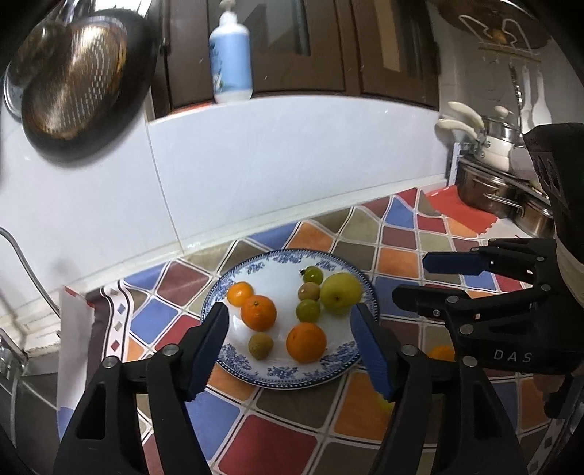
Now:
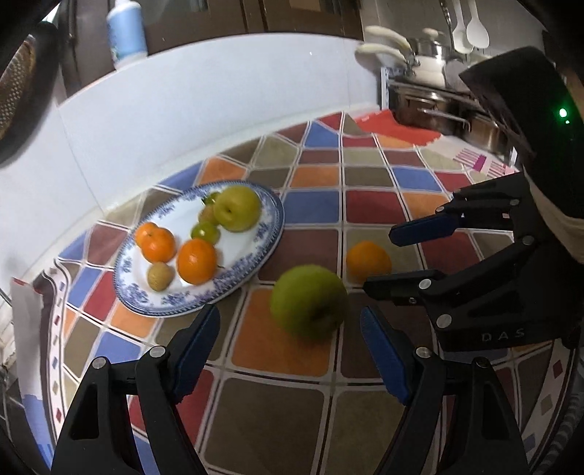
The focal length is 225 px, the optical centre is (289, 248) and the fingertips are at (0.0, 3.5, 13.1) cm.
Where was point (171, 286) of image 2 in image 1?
[273, 356]
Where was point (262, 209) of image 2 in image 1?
[361, 297]
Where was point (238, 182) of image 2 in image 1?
[329, 255]
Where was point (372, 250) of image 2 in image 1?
[448, 354]
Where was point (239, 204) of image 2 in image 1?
[348, 294]
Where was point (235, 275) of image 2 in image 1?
[342, 360]
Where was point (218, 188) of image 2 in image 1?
[311, 258]
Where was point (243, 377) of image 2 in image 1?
[342, 442]
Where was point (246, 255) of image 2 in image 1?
[349, 343]
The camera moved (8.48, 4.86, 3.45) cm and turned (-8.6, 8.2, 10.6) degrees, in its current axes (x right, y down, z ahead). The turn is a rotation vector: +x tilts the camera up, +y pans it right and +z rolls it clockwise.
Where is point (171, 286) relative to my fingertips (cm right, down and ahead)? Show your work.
Match in image 1: (273, 356)
Lens distortion: too large to triangulate
Estimated depth: about 19.5 cm
Right of the camera: about -11.5 cm
Down from the camera: about 3.7 cm
From the fingertips = (right, down, depth) - fingertips = (-11.5, 3.7, 19.5) - (0.0, 3.5, 13.1) = (-11.5, 0.2, 6.4) cm
If I closed now, would that point be between the fingertips? no
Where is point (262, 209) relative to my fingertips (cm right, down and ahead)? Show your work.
Match in image 1: (361, 297)
Lens distortion: small
Corrected for the turn = (361, 297) rotated by (8.6, -8.2, -10.6) degrees = (330, 251)
Disparity in x = 330 - 262 = 68 px
Pixels from centre = 330 - 289 = 41 px
Depth = (focal length * move right - pixels from centre * move ahead) / disparity = (225 * 8.48 - 41 * 3.45) / 68 = (1908 - 141.45) / 68 = 1766.55 / 68 = 26.0 cm
Right of the camera = (x - centre x) * depth / focal length = (262 - 289) * 26.0 / 225 = -3.1 cm
Down from the camera = (y - centre y) * depth / focal length = (209 - 248) * 26.0 / 225 = -4.5 cm
From the fingertips = (right, down, depth) - fingertips = (-3.1, -4.5, 26.0) - (0.0, 3.5, 13.1) = (-3.1, -8.0, 12.9) cm
If I closed now, would that point be between the fingertips? no
